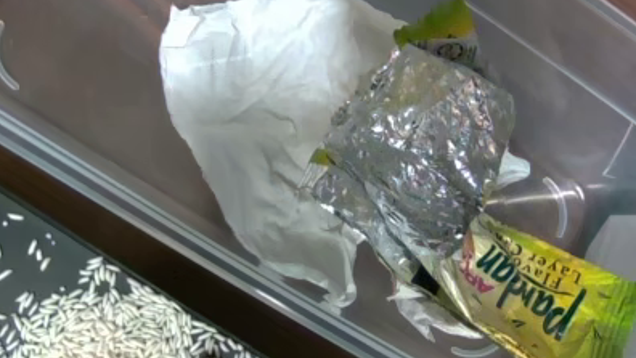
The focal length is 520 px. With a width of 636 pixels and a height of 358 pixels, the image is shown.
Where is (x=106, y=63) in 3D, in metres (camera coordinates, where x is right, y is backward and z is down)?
(-0.096, -0.234, -0.052)

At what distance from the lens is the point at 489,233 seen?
20.3 cm

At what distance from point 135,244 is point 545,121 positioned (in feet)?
0.64

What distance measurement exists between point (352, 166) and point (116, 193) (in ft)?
0.37

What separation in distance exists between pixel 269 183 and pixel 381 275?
7.1 cm

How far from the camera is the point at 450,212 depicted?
6.85 inches

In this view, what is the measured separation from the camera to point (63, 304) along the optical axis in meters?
0.22

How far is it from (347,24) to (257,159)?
0.222 ft

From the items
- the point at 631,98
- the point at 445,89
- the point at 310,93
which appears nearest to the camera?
the point at 445,89

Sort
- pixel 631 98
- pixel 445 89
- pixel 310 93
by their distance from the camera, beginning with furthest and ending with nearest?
pixel 310 93 > pixel 631 98 > pixel 445 89

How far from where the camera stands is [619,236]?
248 millimetres

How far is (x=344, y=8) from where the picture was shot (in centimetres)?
22.4

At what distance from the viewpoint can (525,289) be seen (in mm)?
198

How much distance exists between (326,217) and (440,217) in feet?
0.22

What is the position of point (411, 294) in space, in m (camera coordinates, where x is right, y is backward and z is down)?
(0.034, -0.192, 0.043)

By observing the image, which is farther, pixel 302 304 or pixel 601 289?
pixel 302 304

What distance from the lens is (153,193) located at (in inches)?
9.14

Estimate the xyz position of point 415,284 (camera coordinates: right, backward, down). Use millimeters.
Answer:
(35, -189, 38)

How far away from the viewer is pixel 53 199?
22.4cm

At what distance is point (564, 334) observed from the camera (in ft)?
0.63

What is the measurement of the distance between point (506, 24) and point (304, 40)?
80mm

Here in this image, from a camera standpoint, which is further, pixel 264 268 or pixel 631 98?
pixel 264 268

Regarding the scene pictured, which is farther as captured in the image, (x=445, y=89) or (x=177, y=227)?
(x=177, y=227)
